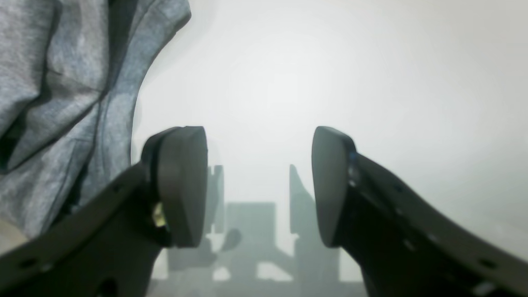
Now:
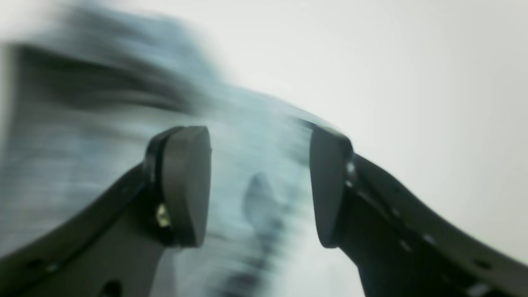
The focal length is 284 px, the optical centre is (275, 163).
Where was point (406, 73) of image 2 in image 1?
out of view
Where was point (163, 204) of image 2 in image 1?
on the gripper
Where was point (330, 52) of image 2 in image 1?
out of view
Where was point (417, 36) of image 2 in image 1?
out of view
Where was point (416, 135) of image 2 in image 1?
out of view
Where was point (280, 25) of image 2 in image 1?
out of view
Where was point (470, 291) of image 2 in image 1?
on the gripper
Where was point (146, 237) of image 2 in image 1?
on the gripper
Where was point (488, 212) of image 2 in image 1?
out of view
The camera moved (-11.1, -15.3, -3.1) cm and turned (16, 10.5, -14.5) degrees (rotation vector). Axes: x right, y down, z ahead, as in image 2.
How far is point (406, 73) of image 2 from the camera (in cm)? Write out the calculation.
Match in image 1: out of view, so can't triangulate
Estimated depth ~ 26.8 cm
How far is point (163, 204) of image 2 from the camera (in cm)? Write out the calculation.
Match in image 1: it moves with the camera, so can't triangulate
Estimated depth ~ 8.4 cm
